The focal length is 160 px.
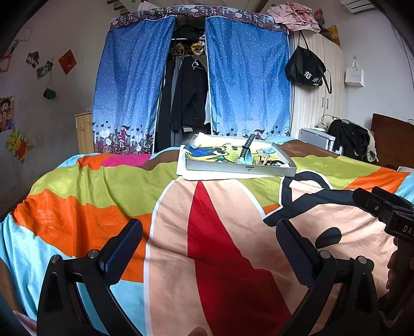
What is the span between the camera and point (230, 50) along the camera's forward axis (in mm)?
919

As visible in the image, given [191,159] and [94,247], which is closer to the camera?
[94,247]

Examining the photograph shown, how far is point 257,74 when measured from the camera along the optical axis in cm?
99.4

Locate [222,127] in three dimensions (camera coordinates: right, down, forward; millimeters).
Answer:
(109, -343, 1132)

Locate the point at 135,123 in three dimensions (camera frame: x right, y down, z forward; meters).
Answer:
(-0.552, -0.388, 1.082)

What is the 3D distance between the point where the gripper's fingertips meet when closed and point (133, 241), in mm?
64

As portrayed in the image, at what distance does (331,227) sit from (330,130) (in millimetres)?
980

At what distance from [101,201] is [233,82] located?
112.2 cm

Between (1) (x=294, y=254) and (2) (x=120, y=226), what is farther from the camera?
(2) (x=120, y=226)

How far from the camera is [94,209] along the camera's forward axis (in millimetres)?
320

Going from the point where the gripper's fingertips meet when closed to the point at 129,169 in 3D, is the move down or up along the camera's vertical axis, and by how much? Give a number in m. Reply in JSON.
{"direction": "up", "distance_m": 0.049}

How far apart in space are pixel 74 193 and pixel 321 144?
1.34 metres

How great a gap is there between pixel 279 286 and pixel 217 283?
0.10 m

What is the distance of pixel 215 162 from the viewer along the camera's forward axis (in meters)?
0.43

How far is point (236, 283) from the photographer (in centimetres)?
19.6

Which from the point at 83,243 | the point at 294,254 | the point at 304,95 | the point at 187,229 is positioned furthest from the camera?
the point at 304,95

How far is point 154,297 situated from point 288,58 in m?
1.56

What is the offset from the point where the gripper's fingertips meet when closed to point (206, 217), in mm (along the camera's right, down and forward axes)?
(-3, 67, 229)

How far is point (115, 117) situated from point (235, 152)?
1040 millimetres

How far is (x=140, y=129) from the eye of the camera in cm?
110.1

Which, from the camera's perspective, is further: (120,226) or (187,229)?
(187,229)

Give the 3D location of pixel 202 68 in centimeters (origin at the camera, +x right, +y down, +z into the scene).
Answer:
(-4.1, -83.6, 106.4)

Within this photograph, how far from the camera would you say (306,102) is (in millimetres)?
1090

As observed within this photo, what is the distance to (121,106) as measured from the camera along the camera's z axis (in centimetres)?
103.1

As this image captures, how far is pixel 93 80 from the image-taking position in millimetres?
1375

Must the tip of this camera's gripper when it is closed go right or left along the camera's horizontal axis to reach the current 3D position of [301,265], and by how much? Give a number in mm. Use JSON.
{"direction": "right", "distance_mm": 52}

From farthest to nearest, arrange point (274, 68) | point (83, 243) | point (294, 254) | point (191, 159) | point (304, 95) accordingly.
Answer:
point (304, 95) → point (274, 68) → point (191, 159) → point (83, 243) → point (294, 254)
